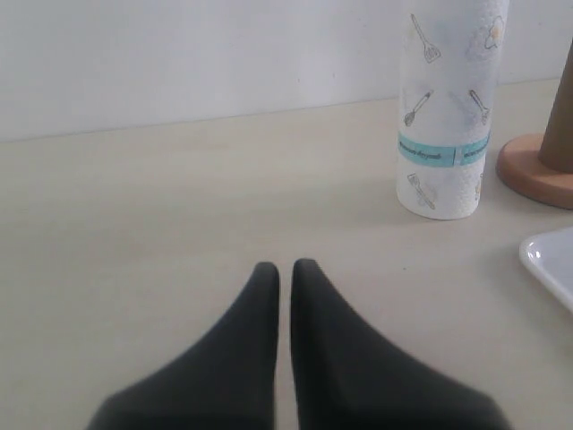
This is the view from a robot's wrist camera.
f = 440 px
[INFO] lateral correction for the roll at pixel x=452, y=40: right
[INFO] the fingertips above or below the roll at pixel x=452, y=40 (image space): below
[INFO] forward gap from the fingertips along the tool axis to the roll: 25.3 cm
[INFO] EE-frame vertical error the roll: up 6.3 cm
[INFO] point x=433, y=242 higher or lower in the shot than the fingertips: higher
